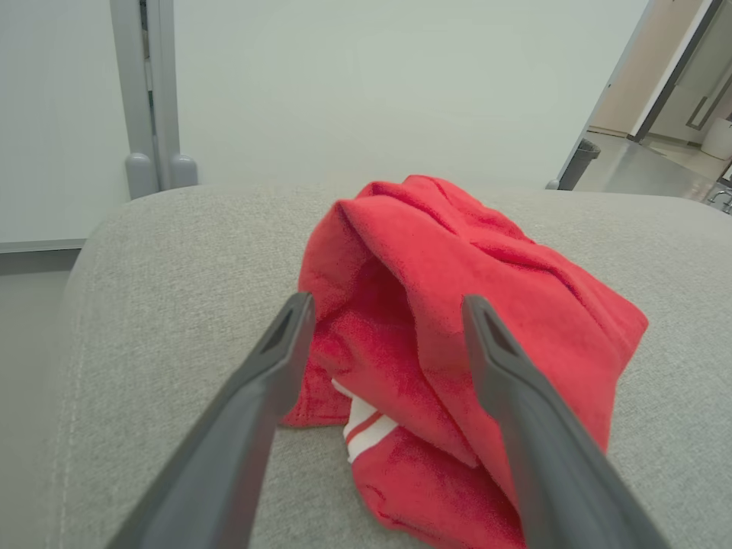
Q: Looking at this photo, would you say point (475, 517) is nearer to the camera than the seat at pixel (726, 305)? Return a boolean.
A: true
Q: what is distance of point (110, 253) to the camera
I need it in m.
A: 0.275 metres
